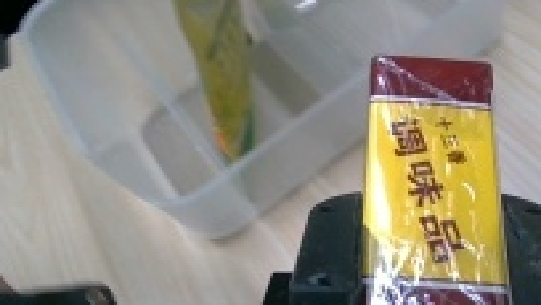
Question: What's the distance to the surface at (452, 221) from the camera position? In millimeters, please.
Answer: 83

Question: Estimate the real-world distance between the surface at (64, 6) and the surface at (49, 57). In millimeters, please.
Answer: 31

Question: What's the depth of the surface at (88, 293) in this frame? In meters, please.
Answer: 0.19

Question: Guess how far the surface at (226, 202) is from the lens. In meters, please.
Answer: 0.28

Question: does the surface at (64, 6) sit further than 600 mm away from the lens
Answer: no

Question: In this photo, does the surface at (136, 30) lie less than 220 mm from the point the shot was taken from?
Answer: no

